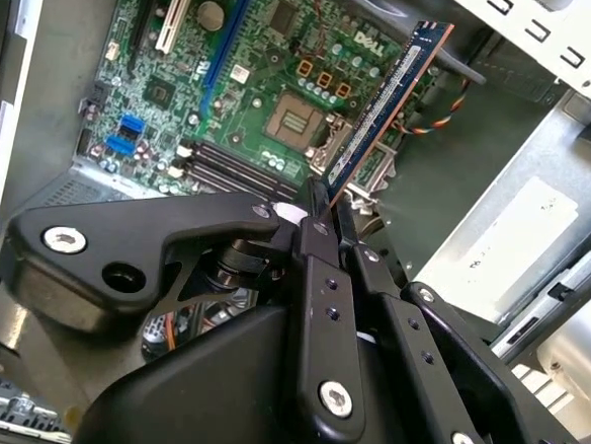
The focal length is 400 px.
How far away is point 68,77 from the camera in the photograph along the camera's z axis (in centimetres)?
28.4

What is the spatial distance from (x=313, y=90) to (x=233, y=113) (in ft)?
0.231

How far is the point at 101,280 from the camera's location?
6.5 cm

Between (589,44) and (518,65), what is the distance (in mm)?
70

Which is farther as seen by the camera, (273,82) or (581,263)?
(273,82)

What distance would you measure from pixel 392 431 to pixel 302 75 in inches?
11.85

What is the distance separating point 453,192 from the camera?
252mm

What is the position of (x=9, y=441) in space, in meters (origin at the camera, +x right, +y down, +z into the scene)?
(-0.214, 0.164, 0.303)

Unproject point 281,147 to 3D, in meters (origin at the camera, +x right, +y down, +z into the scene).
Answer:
(-0.012, -0.066, 0.358)

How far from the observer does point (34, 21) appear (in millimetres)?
173

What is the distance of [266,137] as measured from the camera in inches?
13.88

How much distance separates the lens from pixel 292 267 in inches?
3.93

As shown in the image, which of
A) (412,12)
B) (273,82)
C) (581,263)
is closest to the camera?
(412,12)

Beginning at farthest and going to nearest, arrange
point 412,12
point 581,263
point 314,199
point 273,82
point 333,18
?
point 273,82 > point 333,18 > point 581,263 > point 412,12 > point 314,199

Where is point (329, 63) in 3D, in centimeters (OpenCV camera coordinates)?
(2.8, -12.9, 32.3)

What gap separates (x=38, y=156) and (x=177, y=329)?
0.689 feet

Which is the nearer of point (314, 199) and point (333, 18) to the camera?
point (314, 199)

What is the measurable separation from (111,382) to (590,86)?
0.731 ft

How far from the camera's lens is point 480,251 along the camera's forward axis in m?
0.245

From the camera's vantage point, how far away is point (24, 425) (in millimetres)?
304

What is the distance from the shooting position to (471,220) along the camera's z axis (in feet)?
0.769

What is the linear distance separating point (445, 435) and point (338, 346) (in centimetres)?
2.2

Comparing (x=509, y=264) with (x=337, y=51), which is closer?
(x=509, y=264)
